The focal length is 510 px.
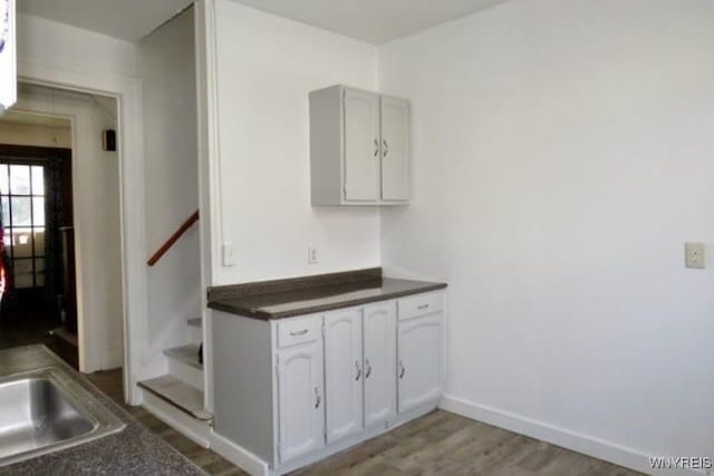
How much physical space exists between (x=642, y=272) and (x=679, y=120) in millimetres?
749

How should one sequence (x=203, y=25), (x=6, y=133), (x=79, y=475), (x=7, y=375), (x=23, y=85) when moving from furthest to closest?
1. (x=6, y=133)
2. (x=23, y=85)
3. (x=203, y=25)
4. (x=7, y=375)
5. (x=79, y=475)

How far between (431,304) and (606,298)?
1.05m

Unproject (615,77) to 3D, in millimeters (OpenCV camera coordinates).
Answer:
(1325, -824, 2631)

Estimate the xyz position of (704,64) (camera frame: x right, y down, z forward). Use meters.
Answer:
(1.59, -0.80, 2.35)

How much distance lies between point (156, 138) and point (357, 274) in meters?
1.75

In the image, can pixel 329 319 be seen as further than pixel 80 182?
No

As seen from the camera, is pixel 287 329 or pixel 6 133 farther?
pixel 6 133

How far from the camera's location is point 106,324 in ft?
14.7

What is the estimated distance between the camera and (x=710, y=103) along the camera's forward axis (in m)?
2.35

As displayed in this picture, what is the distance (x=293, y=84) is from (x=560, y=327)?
7.12 ft

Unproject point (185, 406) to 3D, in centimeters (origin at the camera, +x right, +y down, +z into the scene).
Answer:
(-105, 103, 313)

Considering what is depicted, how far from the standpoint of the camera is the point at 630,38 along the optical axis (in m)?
2.57

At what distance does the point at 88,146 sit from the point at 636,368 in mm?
4285

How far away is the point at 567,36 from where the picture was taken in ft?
9.14

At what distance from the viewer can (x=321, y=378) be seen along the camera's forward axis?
8.97ft

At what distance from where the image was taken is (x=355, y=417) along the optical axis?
2893 mm

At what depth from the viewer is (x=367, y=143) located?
3.29 m

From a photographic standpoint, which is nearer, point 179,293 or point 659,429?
point 659,429

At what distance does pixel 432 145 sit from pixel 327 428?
1.92m

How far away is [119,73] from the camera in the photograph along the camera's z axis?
11.6 ft

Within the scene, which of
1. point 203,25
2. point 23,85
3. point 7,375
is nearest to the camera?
point 7,375

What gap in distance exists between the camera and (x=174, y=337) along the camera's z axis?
152 inches
